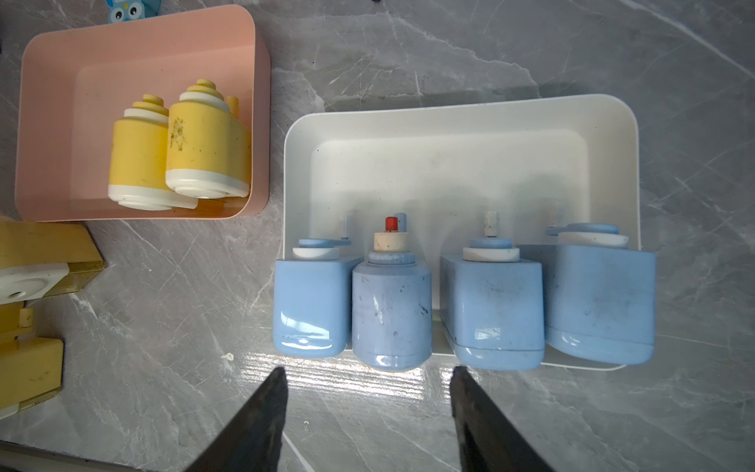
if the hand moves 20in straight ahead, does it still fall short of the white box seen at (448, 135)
nope
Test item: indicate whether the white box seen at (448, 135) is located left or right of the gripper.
Going by the photo, right.
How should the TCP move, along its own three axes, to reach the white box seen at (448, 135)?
Go 2.8in to the right, 2.0in up and 7.7in forward.
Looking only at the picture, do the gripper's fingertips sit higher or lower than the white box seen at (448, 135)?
The gripper's fingertips are lower in the picture.
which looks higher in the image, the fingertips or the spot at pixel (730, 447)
In the image, the fingertips appear higher than the spot at pixel (730, 447).
